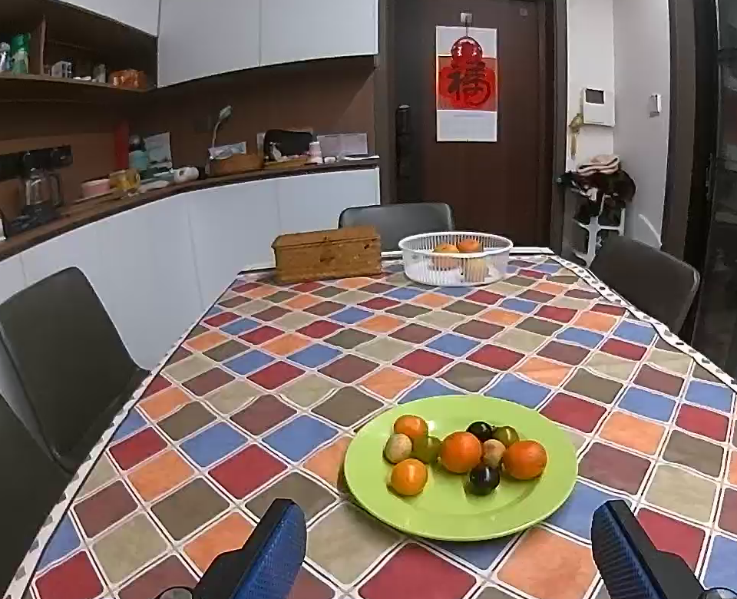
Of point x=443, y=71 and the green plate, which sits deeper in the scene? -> point x=443, y=71
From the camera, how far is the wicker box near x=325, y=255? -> 1.11 m
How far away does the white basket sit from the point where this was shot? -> 0.96 m
